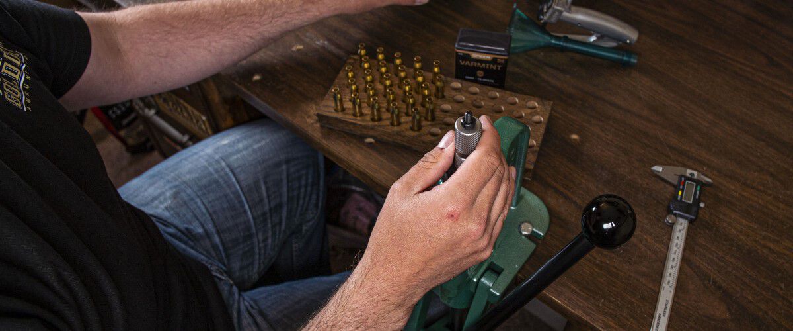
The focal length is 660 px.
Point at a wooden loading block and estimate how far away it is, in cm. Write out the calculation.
Position in the image: (443, 110)
Edges: (321, 104), (548, 116)
Span in the image = √((548 − 321)² + (116 − 104)²) = 227 px
Physical span ≈ 24.2 cm
Depth = focal length × physical span ÷ span in the image = 660 × 24.2 ÷ 227 = 70.4 cm
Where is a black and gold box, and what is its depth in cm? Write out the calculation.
Position in the image: (481, 56)
Edges: (460, 29), (503, 87)
Span in the image = √((503 − 460)² + (87 − 29)²) = 72 px
Physical span ≈ 7.7 cm
Depth = focal length × physical span ÷ span in the image = 660 × 7.7 ÷ 72 = 70.6 cm
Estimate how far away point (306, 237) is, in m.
0.891
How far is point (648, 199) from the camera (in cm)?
63.8
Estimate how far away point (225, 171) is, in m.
0.830
